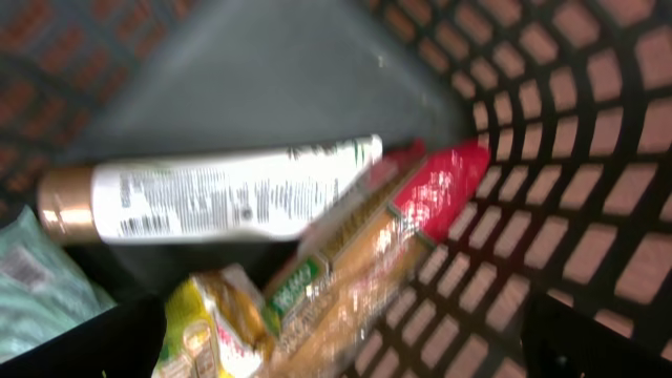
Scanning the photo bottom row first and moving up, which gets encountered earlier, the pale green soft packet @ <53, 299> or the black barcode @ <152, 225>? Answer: the pale green soft packet
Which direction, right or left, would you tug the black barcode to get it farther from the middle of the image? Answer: left
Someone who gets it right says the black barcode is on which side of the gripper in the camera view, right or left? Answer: left
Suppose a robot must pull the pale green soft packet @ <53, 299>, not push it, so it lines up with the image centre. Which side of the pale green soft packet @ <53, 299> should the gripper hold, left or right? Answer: right
